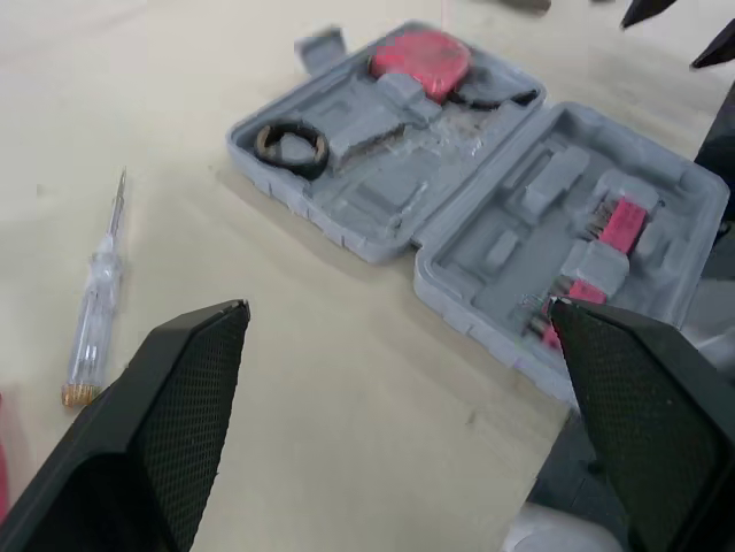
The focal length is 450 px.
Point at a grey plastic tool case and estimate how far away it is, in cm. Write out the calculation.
Pixel: (494, 192)
Edge pixels: (297, 50), (683, 321)
Size in pixels = sqrt((683 - 297)^2 + (321 - 50)^2) = 472 px
Physical size ≈ 26.0 cm
Distance from the camera = focal length * physical size / size in pixels = 450 * 26.0 / 472 = 24.8 cm
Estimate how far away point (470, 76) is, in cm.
32.8
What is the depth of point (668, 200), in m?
0.284
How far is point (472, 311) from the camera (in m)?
0.198
